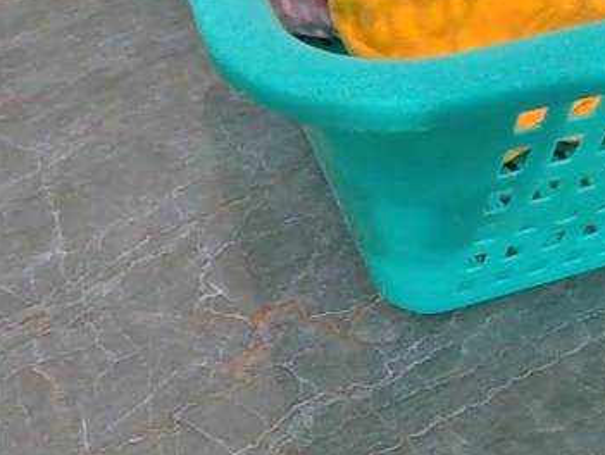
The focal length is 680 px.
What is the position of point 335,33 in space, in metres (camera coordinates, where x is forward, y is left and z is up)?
(0.281, -0.013, 0.079)

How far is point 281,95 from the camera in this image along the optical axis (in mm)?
101

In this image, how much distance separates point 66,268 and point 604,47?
0.183m

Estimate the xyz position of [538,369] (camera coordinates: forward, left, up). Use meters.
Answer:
(0.180, -0.064, -0.039)

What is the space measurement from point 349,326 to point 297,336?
1.5cm

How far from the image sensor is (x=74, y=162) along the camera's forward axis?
0.874 feet

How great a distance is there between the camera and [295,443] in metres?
0.173

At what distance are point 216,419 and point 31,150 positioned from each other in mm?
153

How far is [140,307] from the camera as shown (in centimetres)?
21.1

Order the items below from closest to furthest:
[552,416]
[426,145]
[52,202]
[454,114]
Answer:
[454,114] → [426,145] → [552,416] → [52,202]

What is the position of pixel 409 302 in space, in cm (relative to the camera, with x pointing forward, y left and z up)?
(18.6, -3.0, -2.1)

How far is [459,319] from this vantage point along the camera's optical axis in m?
0.194

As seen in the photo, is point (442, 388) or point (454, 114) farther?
point (442, 388)

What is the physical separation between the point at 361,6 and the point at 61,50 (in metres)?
0.160

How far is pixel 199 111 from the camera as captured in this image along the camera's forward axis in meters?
0.281

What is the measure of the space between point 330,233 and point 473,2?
108mm

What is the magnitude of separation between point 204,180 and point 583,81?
17.3 cm

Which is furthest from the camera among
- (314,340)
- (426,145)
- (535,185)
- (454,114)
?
(314,340)

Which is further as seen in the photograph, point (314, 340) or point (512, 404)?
point (314, 340)

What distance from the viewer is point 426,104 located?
9.3 centimetres

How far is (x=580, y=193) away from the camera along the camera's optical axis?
15.1 centimetres

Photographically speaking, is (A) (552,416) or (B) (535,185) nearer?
(B) (535,185)

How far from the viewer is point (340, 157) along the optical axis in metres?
0.134
